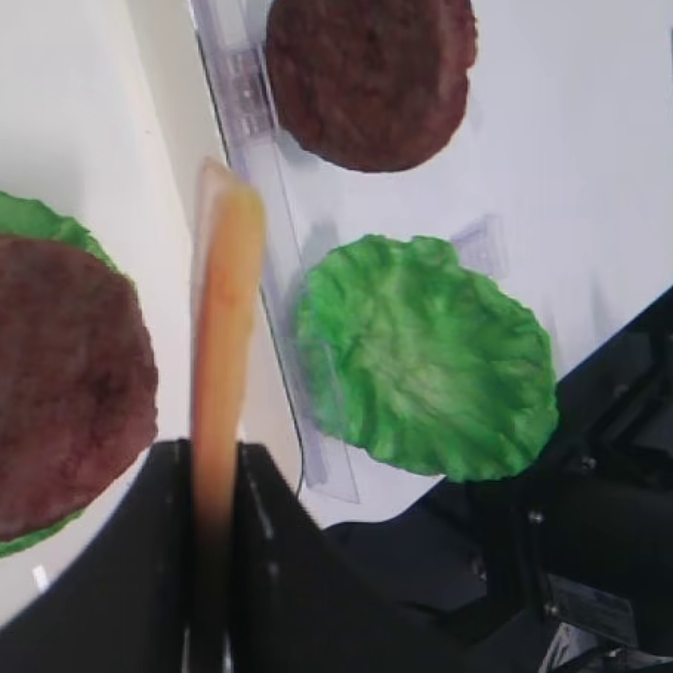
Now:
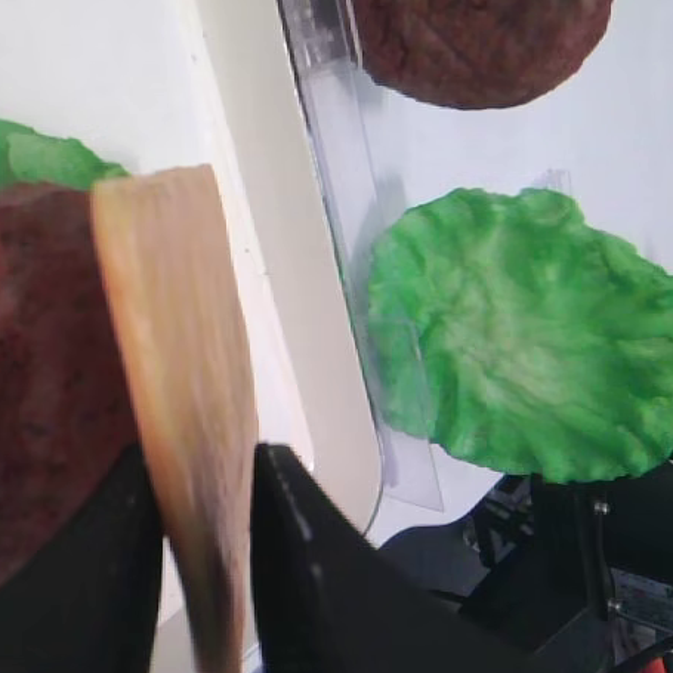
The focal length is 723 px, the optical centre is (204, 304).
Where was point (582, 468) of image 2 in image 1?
[474, 469]
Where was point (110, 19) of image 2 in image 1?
[74, 103]
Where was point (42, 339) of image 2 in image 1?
[0, 346]
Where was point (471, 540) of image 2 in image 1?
[479, 570]
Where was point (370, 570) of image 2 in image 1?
on the gripper
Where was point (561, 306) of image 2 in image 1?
[448, 333]
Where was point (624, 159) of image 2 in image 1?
[564, 203]
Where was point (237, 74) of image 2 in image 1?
[178, 143]
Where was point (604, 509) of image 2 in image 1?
[538, 518]
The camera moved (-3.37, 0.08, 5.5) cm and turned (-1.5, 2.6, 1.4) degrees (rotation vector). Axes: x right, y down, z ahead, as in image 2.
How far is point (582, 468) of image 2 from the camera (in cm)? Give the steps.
Match in image 1: (474, 469)
Lens distortion: small
Corrected for the turn = (474, 469) rotated by (1.5, -2.6, -1.4) degrees = (439, 441)
Disparity in x = 439 - 582 = -143 px
Pixels from centre = 439 - 204 = 235 px
Depth = (focal length × move right - pixels from centre × move ahead) / disparity = (723 × (-3.37) - 235 × 5.5) / (-143) = (-2436.51 - 1292.5) / (-143) = -3729.01 / (-143) = 26.1 cm
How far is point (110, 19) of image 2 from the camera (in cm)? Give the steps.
Match in image 1: (74, 103)
Lens distortion: small
Corrected for the turn = (74, 103) rotated by (1.5, -2.6, -1.4) degrees = (33, 84)
Disparity in x = 33 - 110 = -77 px
Pixels from centre = 33 - 204 = -171 px
Depth = (focal length × move right - pixels from centre × move ahead) / disparity = (723 × (-3.37) - (-171) × 5.5) / (-77) = (-2436.51 - (-940.5)) / (-77) = -1496.01 / (-77) = 19.4 cm
